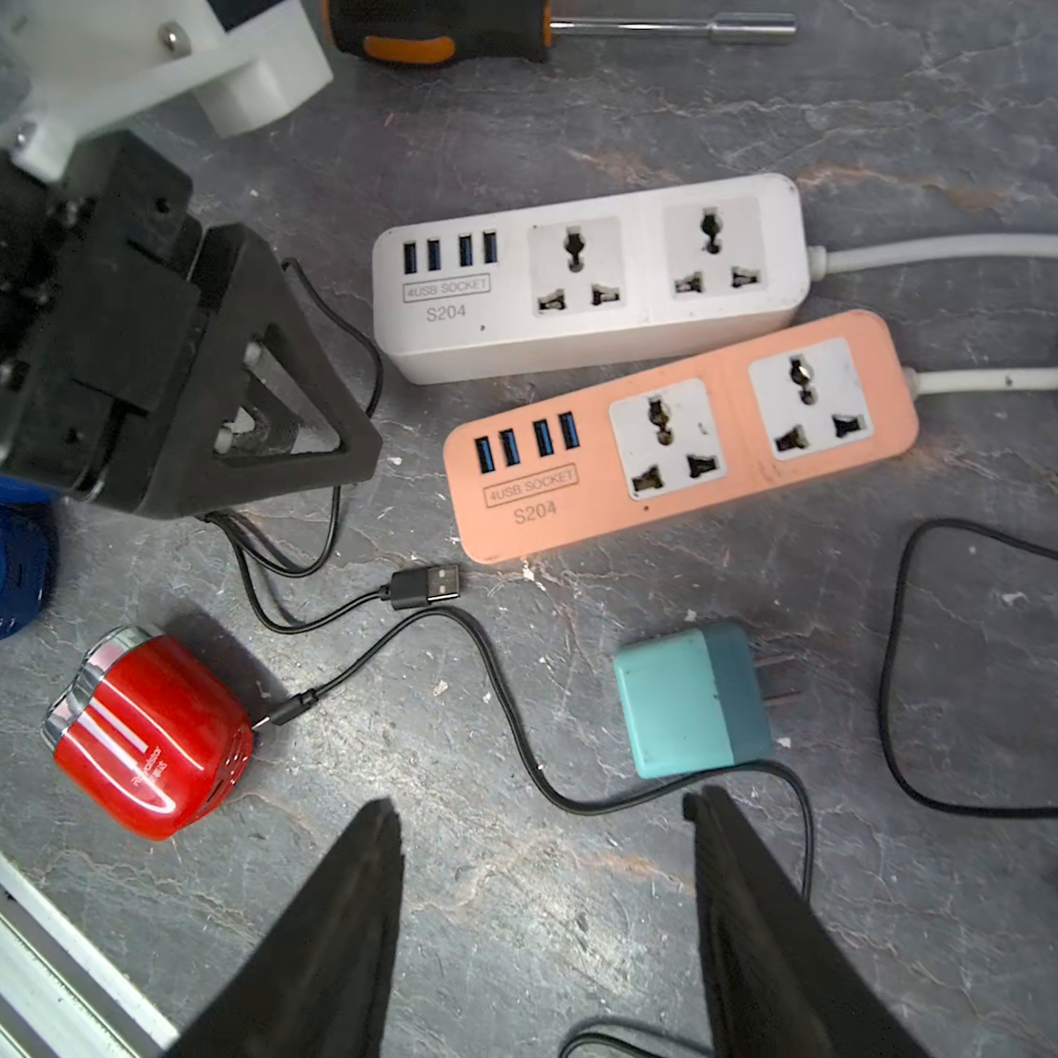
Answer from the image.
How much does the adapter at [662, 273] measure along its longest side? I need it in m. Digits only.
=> 0.158
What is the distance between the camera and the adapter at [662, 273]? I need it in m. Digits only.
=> 0.213
